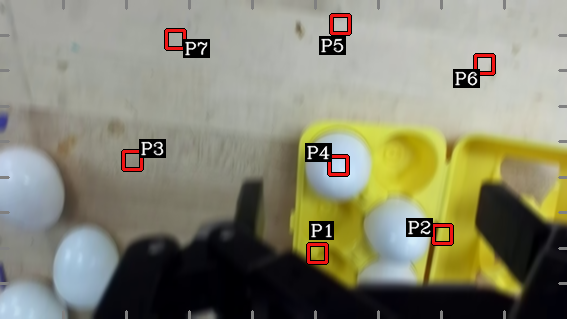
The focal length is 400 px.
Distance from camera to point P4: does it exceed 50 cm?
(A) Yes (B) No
B
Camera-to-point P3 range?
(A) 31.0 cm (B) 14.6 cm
A
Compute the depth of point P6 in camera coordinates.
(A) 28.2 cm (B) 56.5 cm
A
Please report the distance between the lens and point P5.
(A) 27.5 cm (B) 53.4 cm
A
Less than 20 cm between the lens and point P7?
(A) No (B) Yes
A
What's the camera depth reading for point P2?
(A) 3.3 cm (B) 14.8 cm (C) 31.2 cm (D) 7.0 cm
C
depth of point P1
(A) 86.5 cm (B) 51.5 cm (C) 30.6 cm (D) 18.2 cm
C
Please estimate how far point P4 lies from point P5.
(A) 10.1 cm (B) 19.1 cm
A
